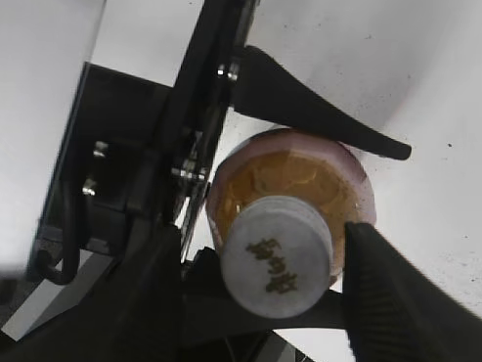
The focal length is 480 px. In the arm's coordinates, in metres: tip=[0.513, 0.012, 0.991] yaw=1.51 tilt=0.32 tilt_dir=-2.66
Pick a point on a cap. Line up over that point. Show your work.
Cap: at (276, 268)
Going straight down, the gripper lands at: (263, 262)
Gap right in the picture ≈ 0.004 m
Gap up in the picture ≈ 0.000 m
Picture right, in the arm's axes = (cos(yaw), sin(yaw)) = (cos(1.51), sin(1.51)) = (0.061, 0.998)
Picture up, in the arm's axes = (-sin(yaw), cos(yaw)) = (-0.998, 0.061)
Move = gap right · picture right + gap up · picture up = 0.004 · (0.061, 0.998) + 0.000 · (-0.998, 0.061) = (0.000, 0.004) m
New position = tip + move = (0.513, 0.012) + (0.000, 0.004) = (0.513, 0.016) m
Distance to move = √(0.000² + 0.004²) = 0.004 m
Lined up already (within 0.02 m)? 0.004 < 0.02, so yes
